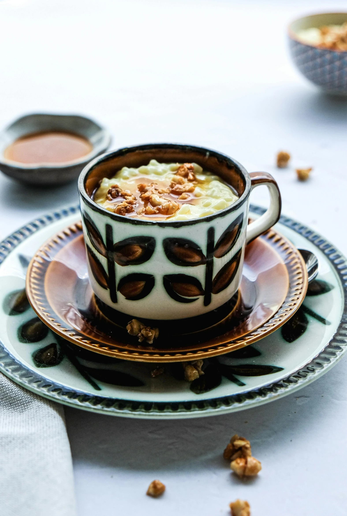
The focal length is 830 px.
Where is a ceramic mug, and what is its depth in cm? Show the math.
Pixel: (168, 245)
Edge pixels: (89, 267), (280, 202)
Apparent size = √((280 - 89)² + (267 - 202)²) = 202 px
Physical size ≈ 10.2 cm
Depth = focal length × physical size / apparent size = 830 × 10.2 / 202 = 41.9 cm
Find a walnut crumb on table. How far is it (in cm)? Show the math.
Pixel: (241, 457)
Edge pixels: (231, 438), (252, 475)
Apparent size = √((252 - 231)² + (475 - 438)²) = 43 px
Physical size ≈ 2.0 cm
Depth = focal length × physical size / apparent size = 830 × 2.0 / 43 = 38.6 cm
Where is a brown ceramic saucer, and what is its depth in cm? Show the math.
Pixel: (175, 338)
Edge pixels: (30, 303), (303, 298)
Apparent size = √((303 - 30)² + (303 - 298)²) = 273 px
Physical size ≈ 14.6 cm
Depth = focal length × physical size / apparent size = 830 × 14.6 / 273 = 44.4 cm
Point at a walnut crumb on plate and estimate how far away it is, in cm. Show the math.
Pixel: (142, 331)
Edge pixels: (127, 324), (157, 337)
Apparent size = √((157 - 127)² + (337 - 324)²) = 33 px
Physical size ≈ 1.7 cm
Depth = focal length × physical size / apparent size = 830 × 1.7 / 33 = 42.8 cm
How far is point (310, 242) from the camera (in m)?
0.503
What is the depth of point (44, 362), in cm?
41.4
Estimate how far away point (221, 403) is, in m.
0.384
